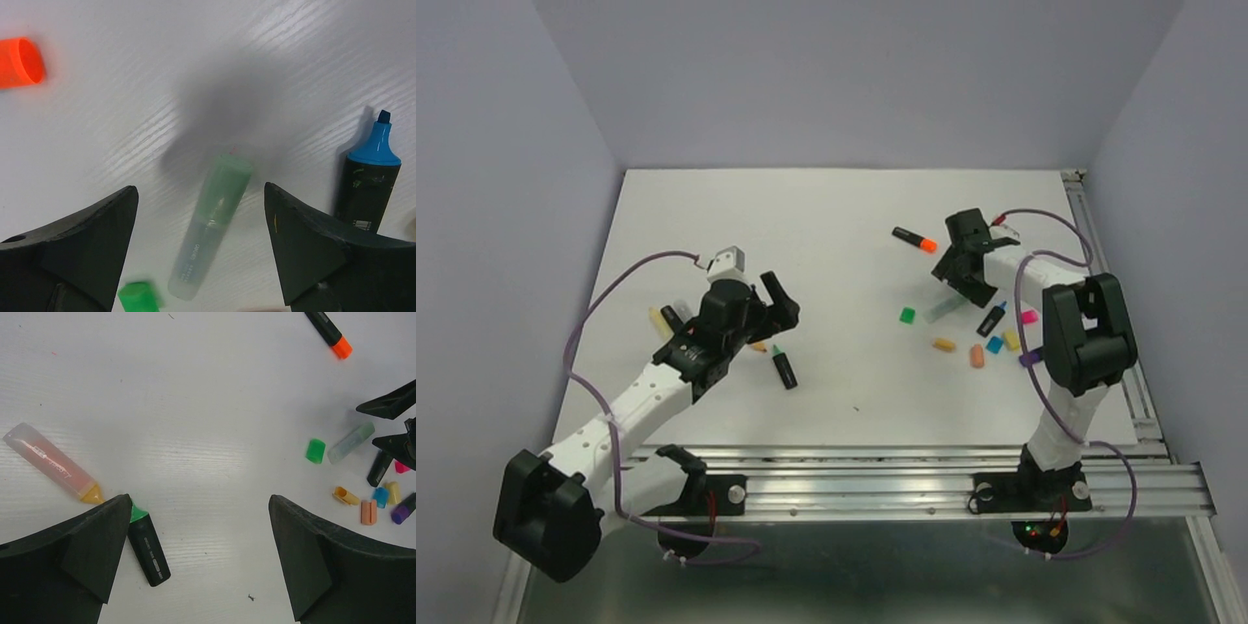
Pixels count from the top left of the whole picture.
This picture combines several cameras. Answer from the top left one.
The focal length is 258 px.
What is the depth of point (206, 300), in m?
0.20
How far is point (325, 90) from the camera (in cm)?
14.1
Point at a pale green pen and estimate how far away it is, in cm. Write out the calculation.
Position in the image: (198, 250)
Edge pixels: (191, 219), (224, 234)
Apparent size = √((224 − 191)² + (234 − 219)²) = 36 px
Actual size ≈ 2.5 cm
Distance from the camera = focal length × actual size / apparent size = 258 × 2.5 / 36 = 17.9 cm
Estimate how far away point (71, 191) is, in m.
0.18
